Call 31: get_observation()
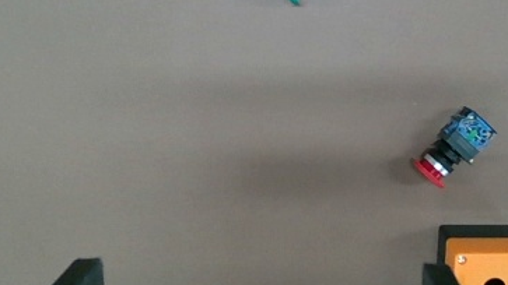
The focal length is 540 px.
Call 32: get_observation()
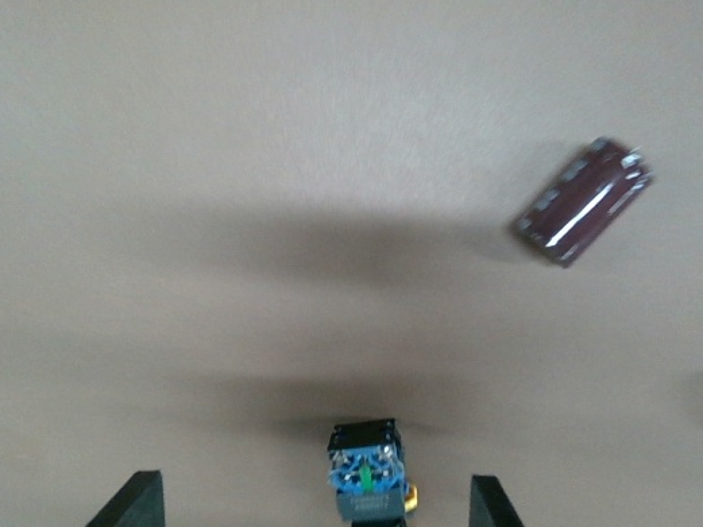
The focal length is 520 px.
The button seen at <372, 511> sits 9.7 cm from the gripper's fingertips.
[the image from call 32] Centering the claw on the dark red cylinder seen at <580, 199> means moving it 10.5 cm right and 9.3 cm up.
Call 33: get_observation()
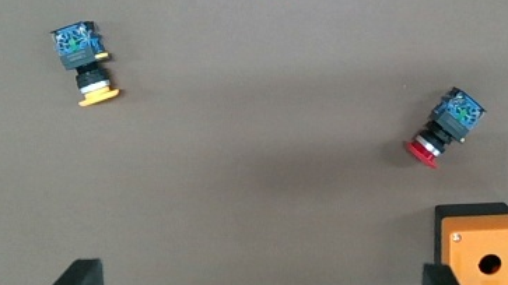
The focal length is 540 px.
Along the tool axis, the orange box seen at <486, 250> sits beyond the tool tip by 32.9 cm.
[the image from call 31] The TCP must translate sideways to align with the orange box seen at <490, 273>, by 18.8 cm right.
